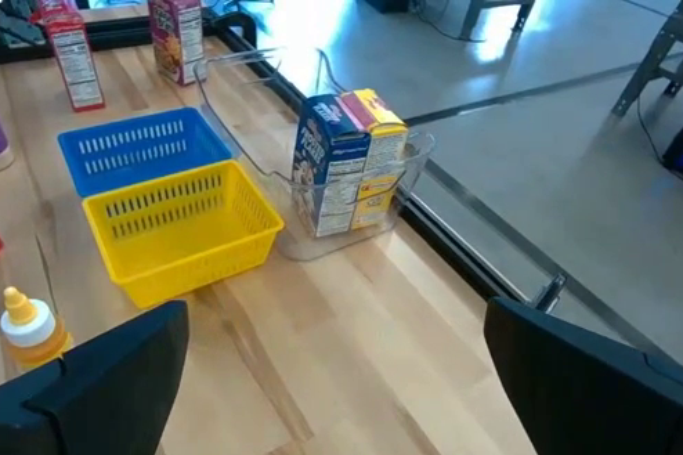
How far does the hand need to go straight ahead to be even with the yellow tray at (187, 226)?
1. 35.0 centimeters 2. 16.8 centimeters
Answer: 1
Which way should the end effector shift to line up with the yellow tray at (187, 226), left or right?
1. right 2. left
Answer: 2
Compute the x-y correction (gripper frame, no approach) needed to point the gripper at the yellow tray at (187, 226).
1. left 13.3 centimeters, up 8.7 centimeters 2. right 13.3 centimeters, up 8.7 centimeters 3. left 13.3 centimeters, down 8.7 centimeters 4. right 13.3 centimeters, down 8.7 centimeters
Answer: 3
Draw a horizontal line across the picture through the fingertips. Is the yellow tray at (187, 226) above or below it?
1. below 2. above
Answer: 2
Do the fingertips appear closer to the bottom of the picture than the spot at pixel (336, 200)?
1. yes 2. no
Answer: 1
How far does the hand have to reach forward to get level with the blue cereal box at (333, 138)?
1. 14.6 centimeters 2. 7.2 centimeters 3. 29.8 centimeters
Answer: 3
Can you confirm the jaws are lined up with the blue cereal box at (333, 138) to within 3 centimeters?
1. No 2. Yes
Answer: 2
